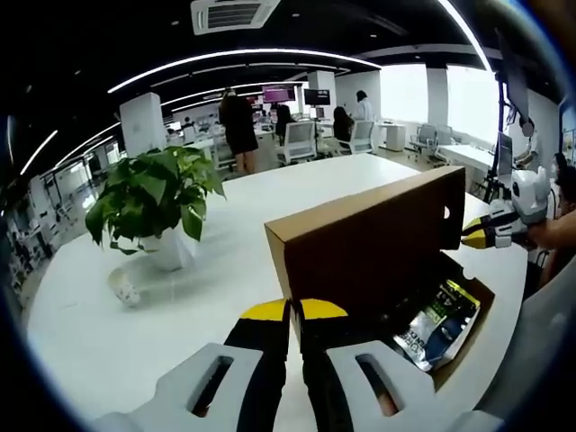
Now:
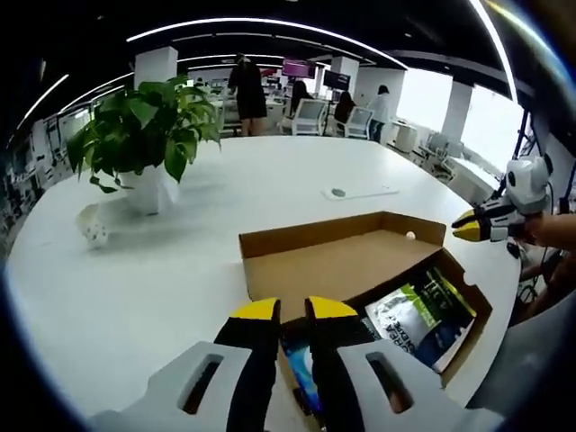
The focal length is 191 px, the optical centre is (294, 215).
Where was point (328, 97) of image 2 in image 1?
[313, 115]
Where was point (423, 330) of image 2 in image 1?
[430, 327]
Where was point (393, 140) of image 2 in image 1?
[384, 142]
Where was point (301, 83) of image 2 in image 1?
[284, 106]
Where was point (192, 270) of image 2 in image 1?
[226, 314]
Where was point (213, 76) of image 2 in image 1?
[198, 114]
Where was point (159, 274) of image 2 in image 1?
[197, 322]
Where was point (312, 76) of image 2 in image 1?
[293, 98]
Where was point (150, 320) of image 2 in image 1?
hidden
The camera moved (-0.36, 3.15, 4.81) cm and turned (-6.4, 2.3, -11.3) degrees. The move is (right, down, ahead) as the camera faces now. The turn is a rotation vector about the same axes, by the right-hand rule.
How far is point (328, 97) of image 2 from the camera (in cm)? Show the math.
Same point in image 1: (313, 115)
Lens distortion: too large to triangulate
Depth by eye ≈ 344.6 cm
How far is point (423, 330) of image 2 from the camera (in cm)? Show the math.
Same point in image 1: (430, 327)
Lens distortion: too large to triangulate
Depth by eye ≈ 15.7 cm
